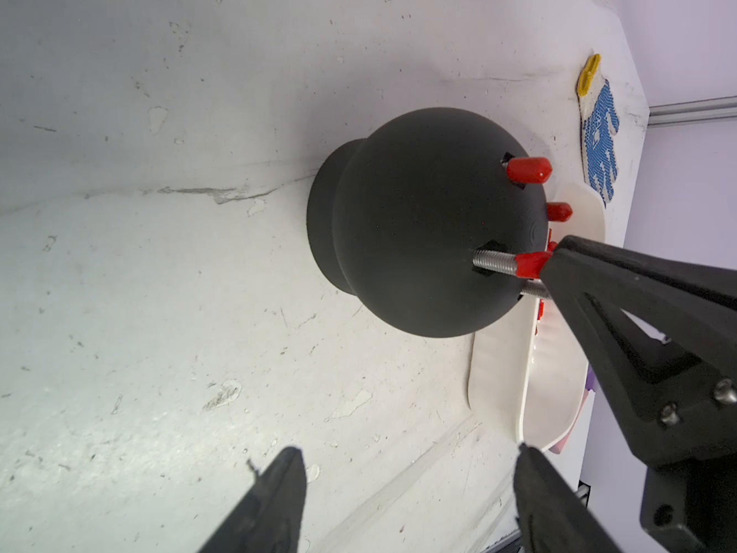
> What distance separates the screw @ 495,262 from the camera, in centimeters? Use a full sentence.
The estimated depth of the screw @ 495,262 from the camera is 15.0 cm.
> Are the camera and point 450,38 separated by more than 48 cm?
no
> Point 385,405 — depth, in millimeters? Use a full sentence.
The camera is separated from point 385,405 by 294 mm.
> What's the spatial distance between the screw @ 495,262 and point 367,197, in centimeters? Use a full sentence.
The distance from the screw @ 495,262 to point 367,197 is 6.3 cm.
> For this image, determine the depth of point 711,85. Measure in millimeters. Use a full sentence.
The z-distance from the camera to point 711,85 is 598 mm.
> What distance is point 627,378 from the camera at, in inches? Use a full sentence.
Relative to the camera, point 627,378 sits at a depth of 5.2 in.
